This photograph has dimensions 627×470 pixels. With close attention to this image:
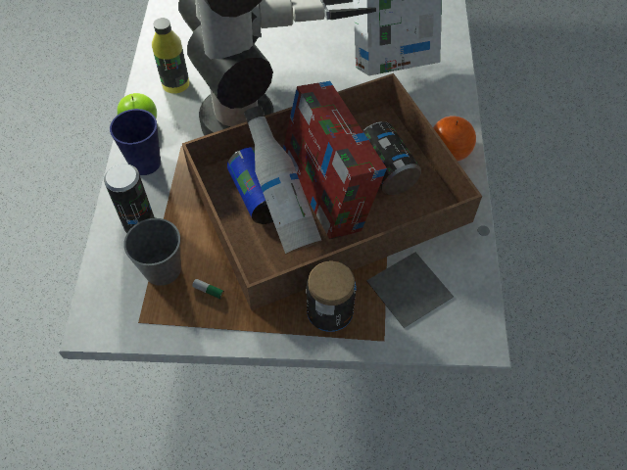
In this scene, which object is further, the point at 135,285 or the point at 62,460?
the point at 62,460

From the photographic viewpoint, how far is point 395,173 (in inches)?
43.79

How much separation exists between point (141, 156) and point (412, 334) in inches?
21.05

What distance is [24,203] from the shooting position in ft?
6.27

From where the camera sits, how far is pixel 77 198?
75.64 inches

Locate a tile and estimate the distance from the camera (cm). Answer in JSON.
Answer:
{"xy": [409, 289], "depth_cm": 107.3}

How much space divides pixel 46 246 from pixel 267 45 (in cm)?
87.8

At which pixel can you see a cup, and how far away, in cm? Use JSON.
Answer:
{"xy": [137, 130], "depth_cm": 118.5}

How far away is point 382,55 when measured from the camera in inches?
48.12

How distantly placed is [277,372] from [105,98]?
1.06 m

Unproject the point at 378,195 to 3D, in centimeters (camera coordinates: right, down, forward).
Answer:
(11.2, -6.8, 117.1)

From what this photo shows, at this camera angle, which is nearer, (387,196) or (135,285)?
(135,285)

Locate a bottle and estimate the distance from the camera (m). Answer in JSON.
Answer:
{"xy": [169, 57], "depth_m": 1.230}

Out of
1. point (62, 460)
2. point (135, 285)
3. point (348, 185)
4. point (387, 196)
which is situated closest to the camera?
point (348, 185)

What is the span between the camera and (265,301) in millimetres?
1050

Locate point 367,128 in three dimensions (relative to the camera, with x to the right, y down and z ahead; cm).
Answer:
(9.3, -18.1, 115.9)

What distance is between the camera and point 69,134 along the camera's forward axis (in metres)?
2.05

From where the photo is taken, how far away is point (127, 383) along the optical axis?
162.9 cm

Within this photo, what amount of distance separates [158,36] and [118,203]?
0.34 metres

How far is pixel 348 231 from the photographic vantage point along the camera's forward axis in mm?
1112

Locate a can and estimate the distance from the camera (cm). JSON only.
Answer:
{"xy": [393, 158], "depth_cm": 112.1}
